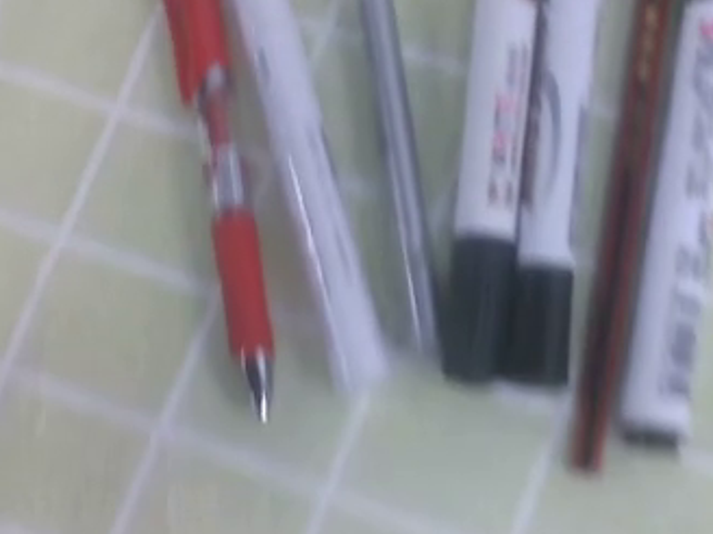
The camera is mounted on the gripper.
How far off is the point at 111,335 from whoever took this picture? 355 millimetres
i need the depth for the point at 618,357 320 millimetres
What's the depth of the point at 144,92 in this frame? 370 millimetres
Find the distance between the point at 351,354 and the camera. 327 millimetres
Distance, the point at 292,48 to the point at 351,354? 85 millimetres
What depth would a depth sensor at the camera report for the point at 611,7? 347 millimetres
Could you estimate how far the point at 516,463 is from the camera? 324 millimetres
